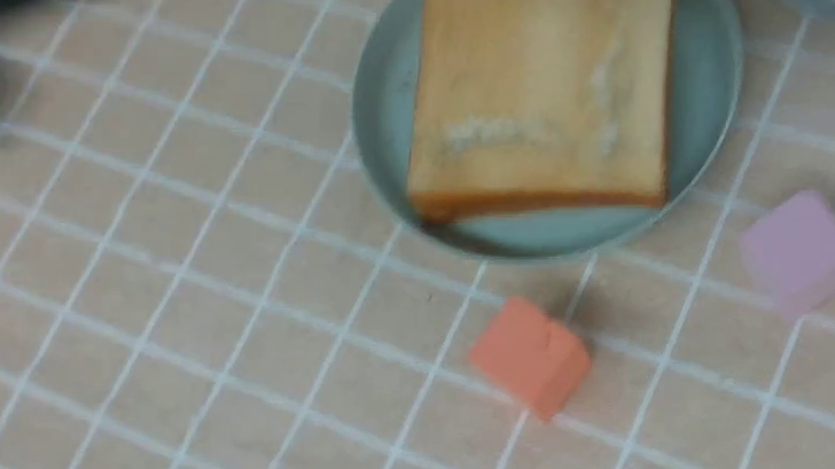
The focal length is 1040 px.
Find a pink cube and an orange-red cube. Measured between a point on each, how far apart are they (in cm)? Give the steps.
Pink cube: pixel (801, 251), depth ≈ 43.1 cm
Orange-red cube: pixel (531, 356), depth ≈ 43.8 cm
Gap in the image plane ≈ 12.0 cm
Depth gap = 43.8 − 43.1 = 0.7 cm
Straight-line distance = √(gap in the image plane² + depth gap²) = √(12.0² + 0.7²) = 12.0 cm
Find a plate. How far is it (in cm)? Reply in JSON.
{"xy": [709, 64], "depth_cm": 50.3}
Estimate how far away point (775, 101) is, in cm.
50.0
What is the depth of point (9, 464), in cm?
51.5
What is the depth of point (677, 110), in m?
0.50
